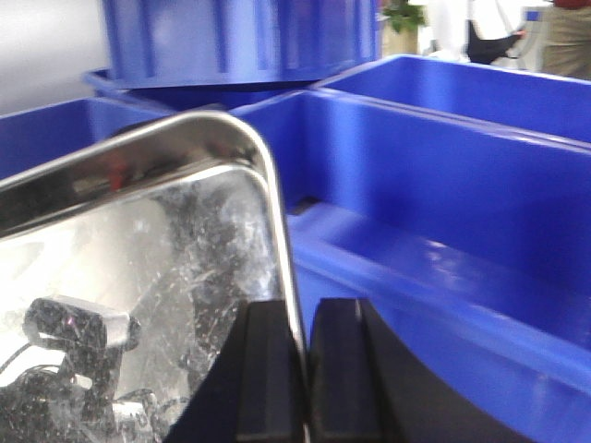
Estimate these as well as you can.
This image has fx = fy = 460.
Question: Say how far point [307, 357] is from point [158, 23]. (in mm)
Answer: about 702 mm

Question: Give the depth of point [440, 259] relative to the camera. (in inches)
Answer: about 23 in

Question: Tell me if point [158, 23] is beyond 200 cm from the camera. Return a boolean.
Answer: false

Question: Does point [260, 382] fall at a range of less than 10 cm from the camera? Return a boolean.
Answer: true

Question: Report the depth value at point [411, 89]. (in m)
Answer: about 0.88 m

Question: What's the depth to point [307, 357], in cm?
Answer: about 10 cm

